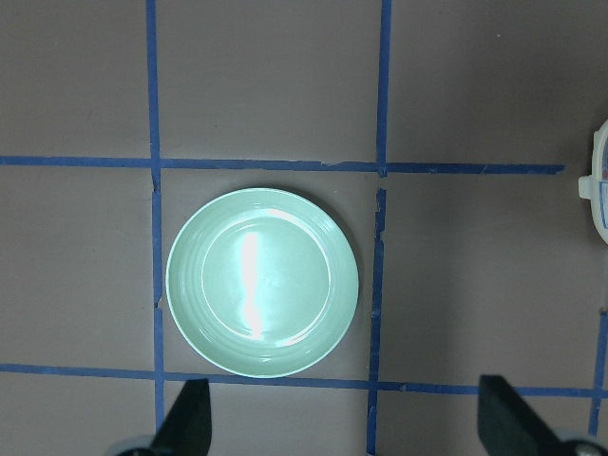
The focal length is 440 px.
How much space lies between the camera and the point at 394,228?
470 millimetres

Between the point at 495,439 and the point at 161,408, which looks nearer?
the point at 495,439

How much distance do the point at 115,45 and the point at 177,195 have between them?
0.169 metres

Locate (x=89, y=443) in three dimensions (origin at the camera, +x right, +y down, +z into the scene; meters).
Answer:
(-0.259, 0.257, 0.520)

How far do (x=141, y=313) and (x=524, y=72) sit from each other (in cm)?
48.3

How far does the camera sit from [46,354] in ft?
1.670

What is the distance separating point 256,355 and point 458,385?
22.6 cm

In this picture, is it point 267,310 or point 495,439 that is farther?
point 267,310

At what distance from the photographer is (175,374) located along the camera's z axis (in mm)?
503

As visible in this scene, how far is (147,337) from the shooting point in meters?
0.499

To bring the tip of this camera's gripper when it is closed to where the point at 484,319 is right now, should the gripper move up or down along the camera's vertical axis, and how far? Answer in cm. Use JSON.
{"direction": "down", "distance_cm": 4.2}

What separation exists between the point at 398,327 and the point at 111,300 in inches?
12.70

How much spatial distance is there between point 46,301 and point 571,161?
593 millimetres

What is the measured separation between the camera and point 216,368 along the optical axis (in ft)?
1.637

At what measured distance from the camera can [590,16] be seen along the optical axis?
1.425 feet

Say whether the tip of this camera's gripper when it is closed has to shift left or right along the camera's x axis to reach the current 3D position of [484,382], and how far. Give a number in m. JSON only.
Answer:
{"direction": "right", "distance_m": 0.045}

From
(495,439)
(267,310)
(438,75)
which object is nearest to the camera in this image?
(495,439)

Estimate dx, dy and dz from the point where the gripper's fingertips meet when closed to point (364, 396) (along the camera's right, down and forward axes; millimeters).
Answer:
(51, 132, 334)

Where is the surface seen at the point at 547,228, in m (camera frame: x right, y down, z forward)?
(0.252, 0.001, 0.461)

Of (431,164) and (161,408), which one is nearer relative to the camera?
(431,164)

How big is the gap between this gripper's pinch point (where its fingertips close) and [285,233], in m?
0.319

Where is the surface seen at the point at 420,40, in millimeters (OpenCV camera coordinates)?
(114, -190, 445)

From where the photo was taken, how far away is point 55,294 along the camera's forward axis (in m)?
0.499

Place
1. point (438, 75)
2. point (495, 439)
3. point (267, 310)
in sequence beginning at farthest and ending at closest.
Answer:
1. point (267, 310)
2. point (438, 75)
3. point (495, 439)

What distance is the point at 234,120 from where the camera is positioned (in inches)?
18.29

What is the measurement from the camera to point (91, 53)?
464 millimetres

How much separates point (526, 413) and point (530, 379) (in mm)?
422
